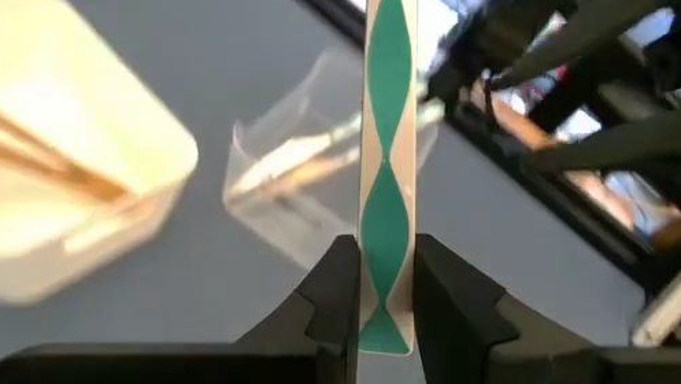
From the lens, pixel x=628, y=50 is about 78 cm away.
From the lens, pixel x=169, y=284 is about 32 cm away.
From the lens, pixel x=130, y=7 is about 47 cm away.
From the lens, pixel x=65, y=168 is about 30 cm away.
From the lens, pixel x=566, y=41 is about 14 cm away.
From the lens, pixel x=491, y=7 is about 51 cm away.
